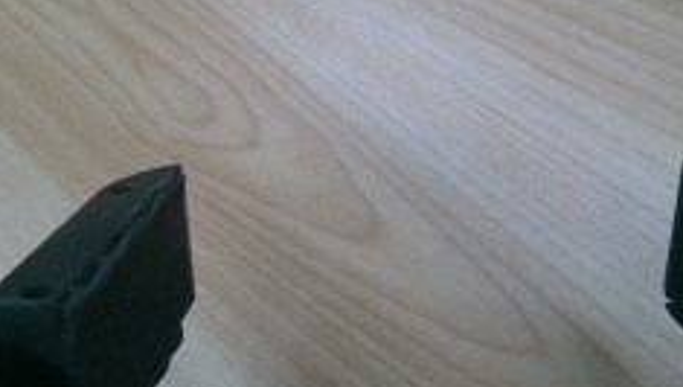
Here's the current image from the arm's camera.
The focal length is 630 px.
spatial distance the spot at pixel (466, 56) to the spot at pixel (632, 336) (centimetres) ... 7.3
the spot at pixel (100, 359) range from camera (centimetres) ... 6.9
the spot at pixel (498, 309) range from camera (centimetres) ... 12.5
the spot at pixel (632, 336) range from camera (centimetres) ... 11.9
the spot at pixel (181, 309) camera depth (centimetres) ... 9.3
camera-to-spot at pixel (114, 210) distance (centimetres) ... 8.1
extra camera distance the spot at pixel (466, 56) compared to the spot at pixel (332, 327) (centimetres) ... 2.4
